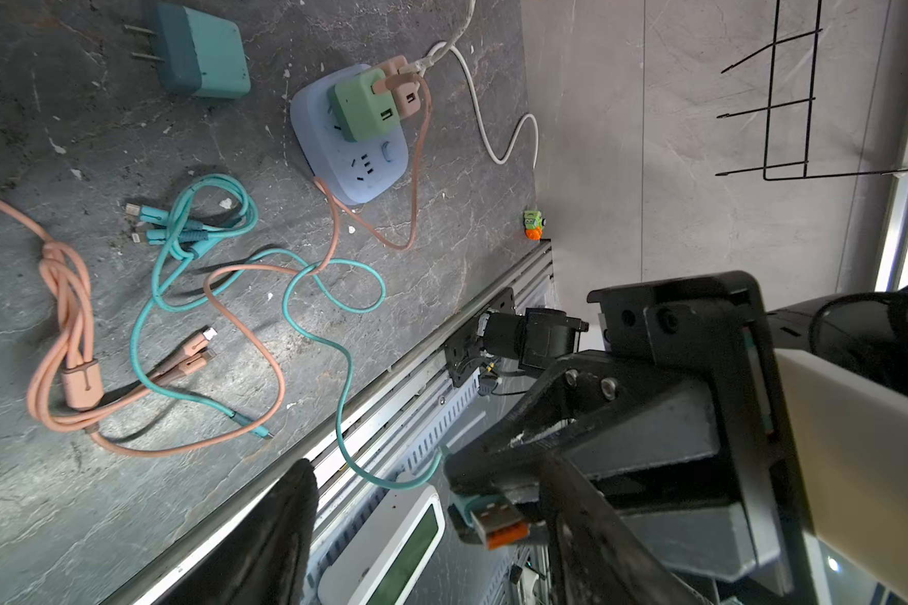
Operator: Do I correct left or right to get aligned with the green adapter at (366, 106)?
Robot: Left
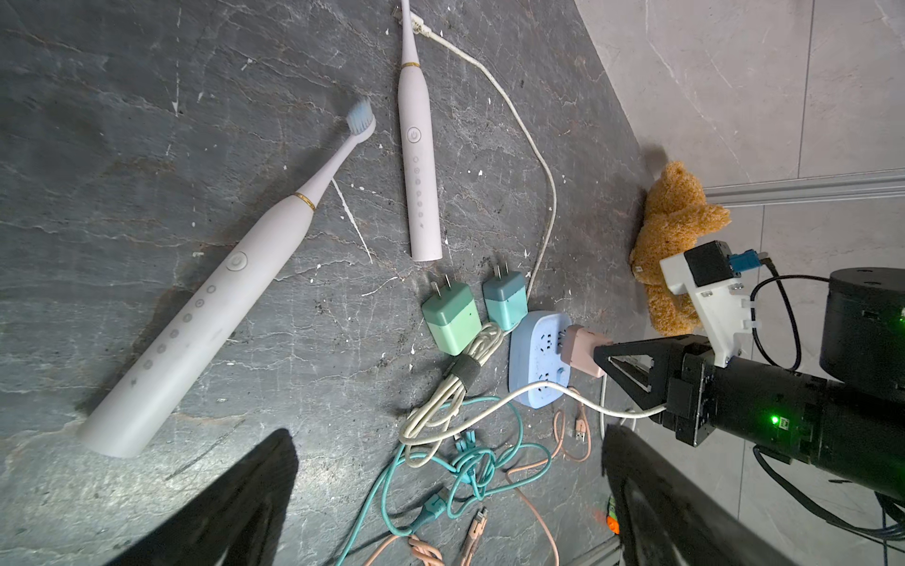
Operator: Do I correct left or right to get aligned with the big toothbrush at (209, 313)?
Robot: Left
